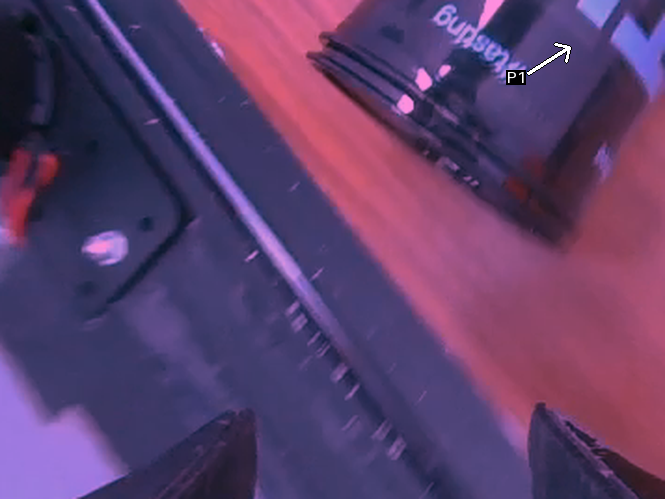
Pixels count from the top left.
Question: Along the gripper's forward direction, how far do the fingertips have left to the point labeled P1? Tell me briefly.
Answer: 3.0 in forward.

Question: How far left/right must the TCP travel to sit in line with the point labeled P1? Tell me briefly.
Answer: For the point labeled P1: 1.6 in to the right.

